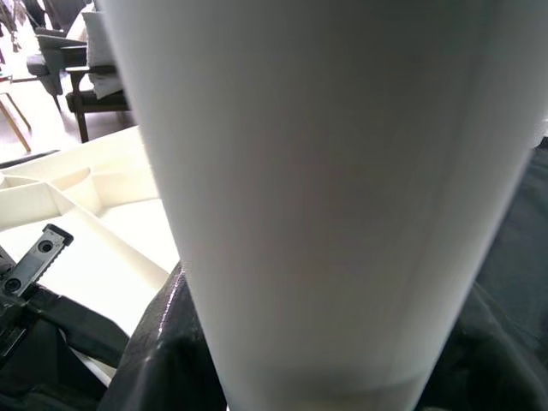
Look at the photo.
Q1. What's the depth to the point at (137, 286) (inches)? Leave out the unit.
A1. 9.1

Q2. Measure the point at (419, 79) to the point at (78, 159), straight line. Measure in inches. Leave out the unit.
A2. 15.2

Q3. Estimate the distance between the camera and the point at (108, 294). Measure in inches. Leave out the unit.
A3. 8.7

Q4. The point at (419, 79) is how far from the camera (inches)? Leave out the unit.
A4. 1.5

